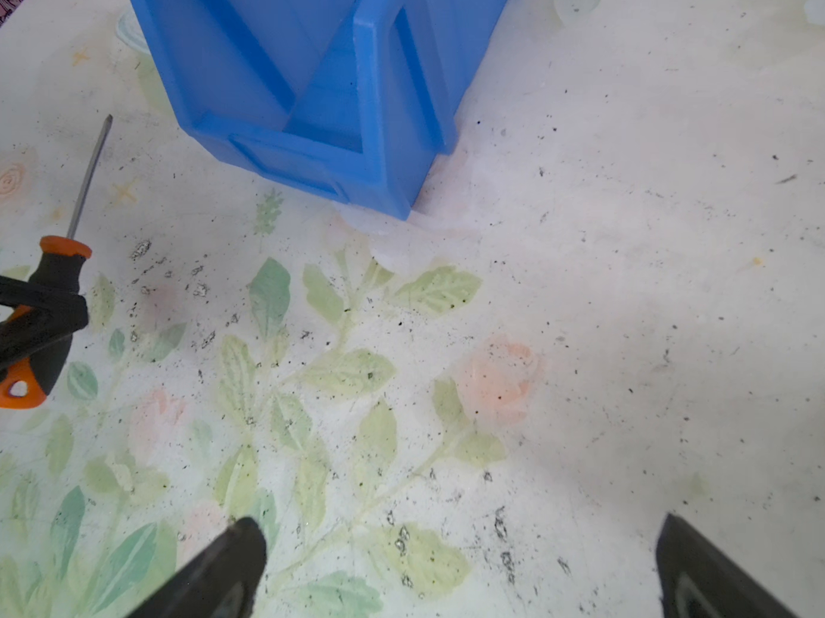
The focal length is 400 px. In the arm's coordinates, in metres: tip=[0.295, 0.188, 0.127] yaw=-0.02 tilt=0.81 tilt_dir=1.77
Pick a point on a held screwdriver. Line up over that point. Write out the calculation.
Held screwdriver: at (53, 279)
Spot straight below the gripper: (505, 486)
Offset right in the image ~ -0.218 m
Offset up in the image ~ 0.095 m
Image right, in the arm's axes = (cos(yaw), sin(yaw)) = (cos(-0.02), sin(-0.02)) = (1.000, -0.020)
Image up, in the arm's axes = (-sin(yaw), cos(yaw)) = (0.020, 1.000)
Move = offset right * image right + offset up * image up = -0.218 * (1.000, -0.020) + 0.095 * (0.020, 1.000) = (-0.216, 0.099) m
Goal = tip + move = (0.295, 0.188) + (-0.216, 0.099) = (0.079, 0.287) m
Length of the move = sqrt((-0.216)**2 + 0.099**2) = 0.238 m
Already lined up (within 0.02 m)? 0.238 >= 0.02, so no
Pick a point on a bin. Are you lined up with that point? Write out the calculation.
Bin: at (329, 57)
Spot straight below the gripper: (505, 486)
Offset right in the image ~ -0.125 m
Offset up in the image ~ 0.289 m
Image right, in the arm's axes = (cos(yaw), sin(yaw)) = (cos(-0.02), sin(-0.02)) = (1.000, -0.020)
Image up, in the arm's axes = (-sin(yaw), cos(yaw)) = (0.020, 1.000)
Move = offset right * image right + offset up * image up = -0.125 * (1.000, -0.020) + 0.289 * (0.020, 1.000) = (-0.119, 0.291) m
Goal = tip + move = (0.295, 0.188) + (-0.119, 0.291) = (0.176, 0.479) m
Length of the move = sqrt((-0.119)**2 + 0.291**2) = 0.314 m
Lined up (within 0.02 m)? 0.314 >= 0.02, so no
